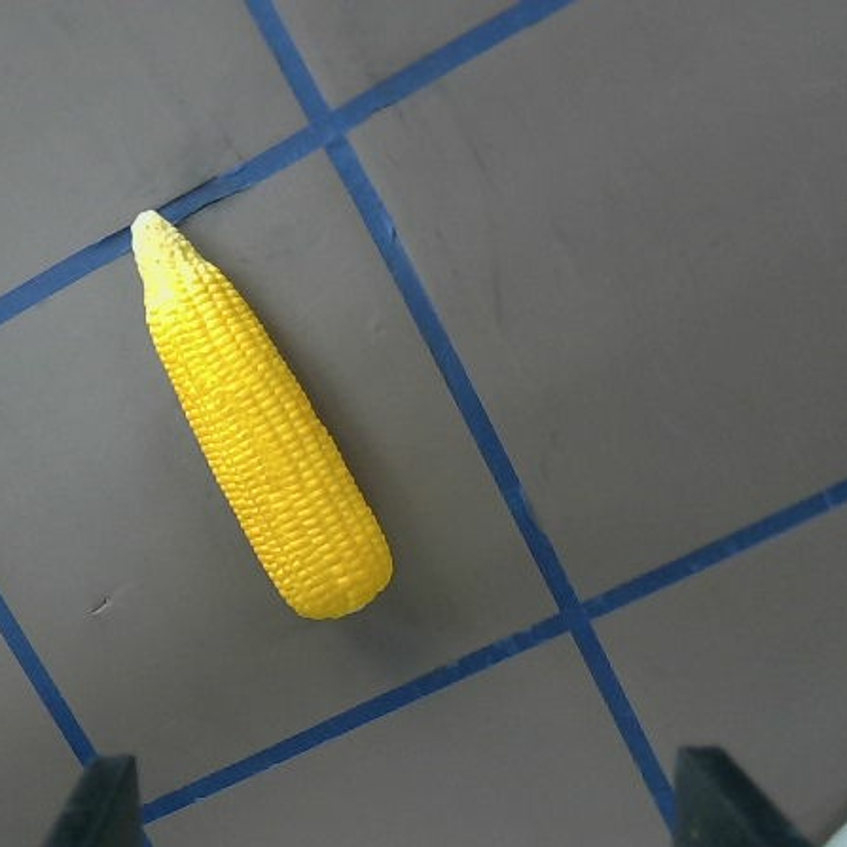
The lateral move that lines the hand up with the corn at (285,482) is 3.1 cm left.
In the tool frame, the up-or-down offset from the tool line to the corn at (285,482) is 2.8 cm up.
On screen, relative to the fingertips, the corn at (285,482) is higher.
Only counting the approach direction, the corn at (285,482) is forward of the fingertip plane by 19.3 cm.
